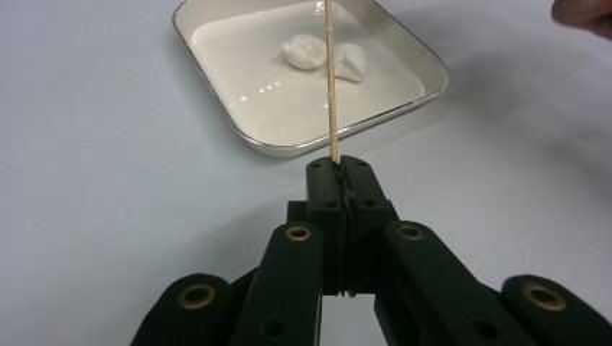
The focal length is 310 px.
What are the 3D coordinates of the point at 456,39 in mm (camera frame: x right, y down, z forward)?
(129, -113, 263)

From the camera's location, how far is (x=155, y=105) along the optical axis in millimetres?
188

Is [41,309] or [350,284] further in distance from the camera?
[41,309]

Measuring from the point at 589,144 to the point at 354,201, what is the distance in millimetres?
228

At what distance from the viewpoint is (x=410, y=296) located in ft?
0.19

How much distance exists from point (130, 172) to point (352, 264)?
0.13m

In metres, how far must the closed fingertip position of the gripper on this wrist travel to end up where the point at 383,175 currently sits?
0.07

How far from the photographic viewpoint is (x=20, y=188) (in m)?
0.15

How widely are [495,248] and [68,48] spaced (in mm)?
289

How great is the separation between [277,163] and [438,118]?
11.5cm

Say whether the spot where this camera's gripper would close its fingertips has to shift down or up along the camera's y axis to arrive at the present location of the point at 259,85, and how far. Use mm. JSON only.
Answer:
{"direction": "up", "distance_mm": 63}

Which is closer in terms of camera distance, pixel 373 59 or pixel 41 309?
pixel 41 309

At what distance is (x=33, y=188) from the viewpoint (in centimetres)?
15.2

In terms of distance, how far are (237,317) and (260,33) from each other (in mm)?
219

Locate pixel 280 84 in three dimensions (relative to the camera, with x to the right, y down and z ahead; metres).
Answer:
(-0.016, -0.058, 0.206)

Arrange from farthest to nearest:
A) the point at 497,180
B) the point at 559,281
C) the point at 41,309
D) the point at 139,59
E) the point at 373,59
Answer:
the point at 373,59, the point at 139,59, the point at 497,180, the point at 559,281, the point at 41,309

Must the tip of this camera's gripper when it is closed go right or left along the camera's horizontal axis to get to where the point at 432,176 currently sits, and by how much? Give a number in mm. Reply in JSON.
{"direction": "right", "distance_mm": 64}

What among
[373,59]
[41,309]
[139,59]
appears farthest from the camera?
[373,59]

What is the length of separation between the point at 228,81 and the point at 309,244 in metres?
0.16

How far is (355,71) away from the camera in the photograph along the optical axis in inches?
8.07

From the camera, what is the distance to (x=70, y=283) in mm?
131

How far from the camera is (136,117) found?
0.18 meters

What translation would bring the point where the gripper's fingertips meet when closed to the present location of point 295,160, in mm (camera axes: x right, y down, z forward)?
(-16, -13, 65)

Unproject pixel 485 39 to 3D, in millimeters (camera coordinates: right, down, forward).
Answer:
(157, -115, 269)

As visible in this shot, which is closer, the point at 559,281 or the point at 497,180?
the point at 559,281

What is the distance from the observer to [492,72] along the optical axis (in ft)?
0.80

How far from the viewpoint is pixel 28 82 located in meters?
0.19
